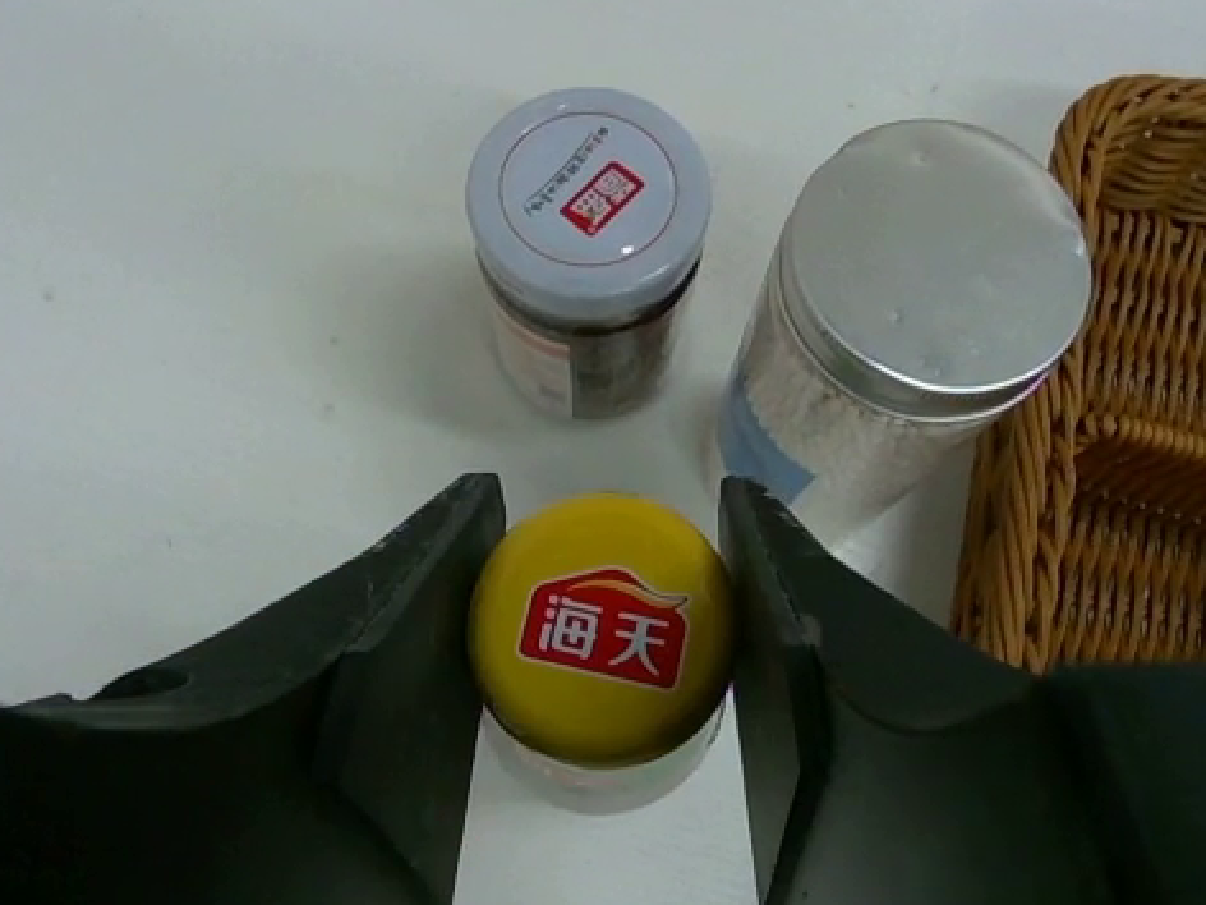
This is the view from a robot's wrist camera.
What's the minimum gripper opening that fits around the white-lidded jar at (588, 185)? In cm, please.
5.3cm.
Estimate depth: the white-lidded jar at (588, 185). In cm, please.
24.6cm.
